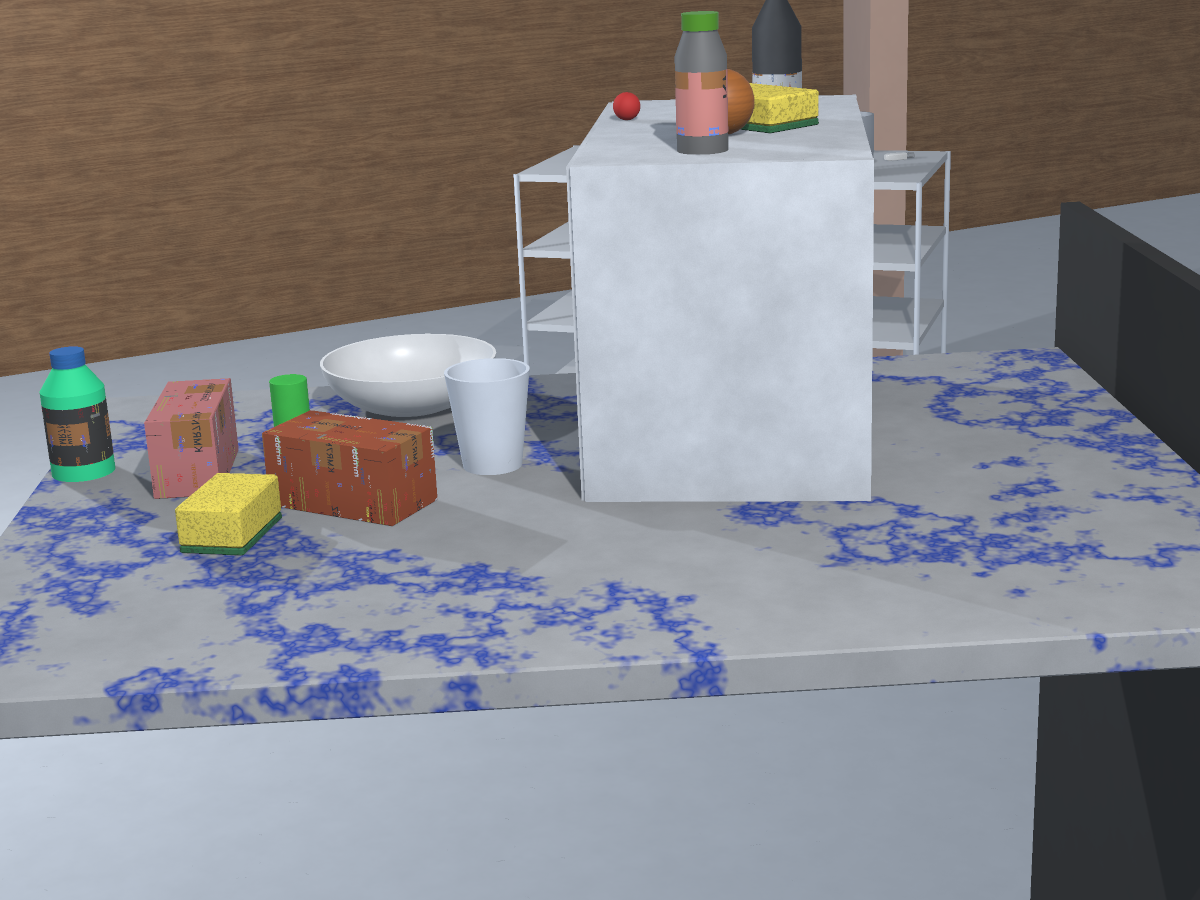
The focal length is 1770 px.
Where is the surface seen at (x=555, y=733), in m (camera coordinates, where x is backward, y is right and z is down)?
(-2.644, -0.066, 0.423)

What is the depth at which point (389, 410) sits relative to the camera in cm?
172.1

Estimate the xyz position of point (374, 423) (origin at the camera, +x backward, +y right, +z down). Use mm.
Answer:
(-1516, -193, -23)

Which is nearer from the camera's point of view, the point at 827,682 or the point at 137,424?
the point at 827,682

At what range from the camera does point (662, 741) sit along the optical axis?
2607 millimetres

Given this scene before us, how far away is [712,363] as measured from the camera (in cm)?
145.4

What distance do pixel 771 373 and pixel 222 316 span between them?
11.824 ft

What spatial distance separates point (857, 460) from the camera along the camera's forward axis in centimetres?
146.9

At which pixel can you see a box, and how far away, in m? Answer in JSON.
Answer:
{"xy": [190, 436], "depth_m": 1.538}

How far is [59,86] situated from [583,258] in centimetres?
343.5

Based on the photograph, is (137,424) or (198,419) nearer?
(198,419)

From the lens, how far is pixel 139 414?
5.893 feet

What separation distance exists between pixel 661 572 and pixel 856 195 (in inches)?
13.23

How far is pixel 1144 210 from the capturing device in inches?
237.44

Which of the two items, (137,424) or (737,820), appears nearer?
(137,424)

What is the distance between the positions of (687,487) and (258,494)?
1.166 ft

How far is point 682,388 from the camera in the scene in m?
1.463

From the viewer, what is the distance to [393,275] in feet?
16.504
